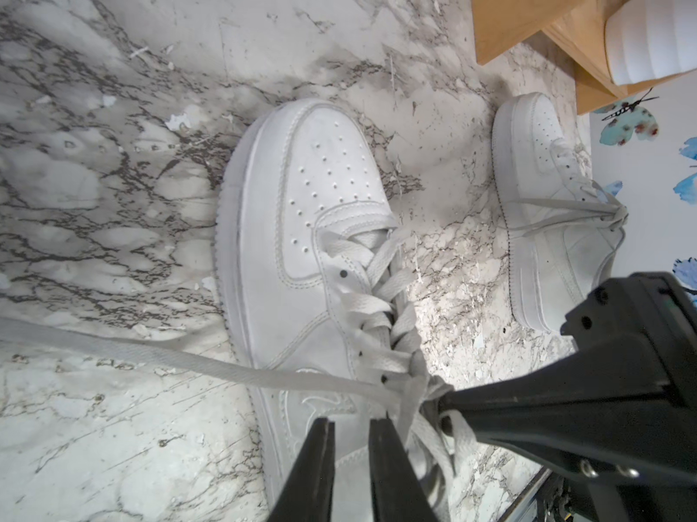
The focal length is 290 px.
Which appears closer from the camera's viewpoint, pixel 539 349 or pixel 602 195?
pixel 602 195

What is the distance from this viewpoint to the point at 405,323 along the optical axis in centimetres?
14.3

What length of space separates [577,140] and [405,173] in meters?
0.51

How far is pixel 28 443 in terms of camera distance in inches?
5.06

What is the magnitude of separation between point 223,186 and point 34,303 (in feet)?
0.32

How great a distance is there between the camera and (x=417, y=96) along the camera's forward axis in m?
0.29

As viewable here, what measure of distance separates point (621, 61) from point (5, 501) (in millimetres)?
705

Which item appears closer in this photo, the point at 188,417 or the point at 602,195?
the point at 188,417

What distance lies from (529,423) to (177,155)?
20.6 centimetres

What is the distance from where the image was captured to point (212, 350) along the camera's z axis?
6.81 inches

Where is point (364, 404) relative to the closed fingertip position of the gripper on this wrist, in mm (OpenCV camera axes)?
(6, 8, 35)

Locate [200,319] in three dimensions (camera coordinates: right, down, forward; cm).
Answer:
(-8.6, 3.2, 17.0)

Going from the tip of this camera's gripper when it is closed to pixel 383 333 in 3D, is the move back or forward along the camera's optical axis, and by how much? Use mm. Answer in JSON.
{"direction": "forward", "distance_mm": 46}

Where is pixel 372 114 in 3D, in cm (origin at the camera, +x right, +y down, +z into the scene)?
(2.1, -11.7, 25.3)

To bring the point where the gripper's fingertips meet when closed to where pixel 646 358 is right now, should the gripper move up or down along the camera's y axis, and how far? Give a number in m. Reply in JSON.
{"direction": "up", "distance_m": 0.020}

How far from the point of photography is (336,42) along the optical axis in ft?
0.77

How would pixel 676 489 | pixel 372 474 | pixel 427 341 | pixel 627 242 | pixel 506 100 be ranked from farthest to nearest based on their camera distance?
pixel 627 242 → pixel 506 100 → pixel 427 341 → pixel 676 489 → pixel 372 474

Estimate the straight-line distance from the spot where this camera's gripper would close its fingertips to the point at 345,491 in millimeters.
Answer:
50

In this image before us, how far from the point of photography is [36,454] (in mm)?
130

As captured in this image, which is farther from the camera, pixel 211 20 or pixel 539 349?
pixel 539 349

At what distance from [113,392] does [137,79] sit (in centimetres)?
15.1

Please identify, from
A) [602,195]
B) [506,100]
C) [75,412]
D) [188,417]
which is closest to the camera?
[75,412]

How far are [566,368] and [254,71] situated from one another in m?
0.23

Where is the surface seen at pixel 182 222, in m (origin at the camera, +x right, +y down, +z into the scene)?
(-0.093, -0.020, 0.167)

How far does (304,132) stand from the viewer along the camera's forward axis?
15.8 centimetres

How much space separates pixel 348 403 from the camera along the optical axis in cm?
13.2

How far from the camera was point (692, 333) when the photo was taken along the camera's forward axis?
10.8cm
